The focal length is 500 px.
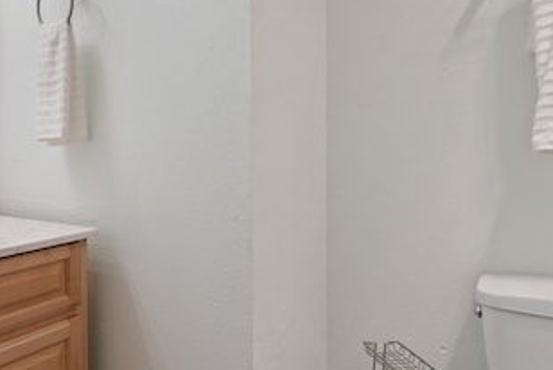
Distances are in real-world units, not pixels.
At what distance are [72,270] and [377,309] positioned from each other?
923 millimetres

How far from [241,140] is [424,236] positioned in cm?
67

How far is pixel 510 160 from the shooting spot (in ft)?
4.83

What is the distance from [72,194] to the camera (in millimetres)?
1511

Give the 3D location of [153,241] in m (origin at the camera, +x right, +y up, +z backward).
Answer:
(-0.35, -0.16, -1.38)

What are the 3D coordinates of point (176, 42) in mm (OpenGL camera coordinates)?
(-269, 384, -1284)

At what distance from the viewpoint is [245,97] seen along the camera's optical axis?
121 centimetres

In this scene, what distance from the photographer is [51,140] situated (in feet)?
4.58

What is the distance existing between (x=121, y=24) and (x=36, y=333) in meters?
0.87

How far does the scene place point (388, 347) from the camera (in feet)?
5.43

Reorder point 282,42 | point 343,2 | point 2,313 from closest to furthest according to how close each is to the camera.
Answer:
1. point 2,313
2. point 282,42
3. point 343,2

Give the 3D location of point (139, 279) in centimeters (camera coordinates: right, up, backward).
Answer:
(-40, -27, -141)

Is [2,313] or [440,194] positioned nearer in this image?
[2,313]

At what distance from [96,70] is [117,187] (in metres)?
0.36

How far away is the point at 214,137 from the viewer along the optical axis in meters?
1.26

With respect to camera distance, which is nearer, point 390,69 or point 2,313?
point 2,313

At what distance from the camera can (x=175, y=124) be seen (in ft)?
4.30

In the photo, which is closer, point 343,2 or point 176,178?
point 176,178

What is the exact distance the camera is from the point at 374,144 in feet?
5.30

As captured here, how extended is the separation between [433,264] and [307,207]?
1.26 ft

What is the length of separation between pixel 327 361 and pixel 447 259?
51cm

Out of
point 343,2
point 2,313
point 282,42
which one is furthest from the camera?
point 343,2

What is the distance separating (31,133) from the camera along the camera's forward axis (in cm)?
158
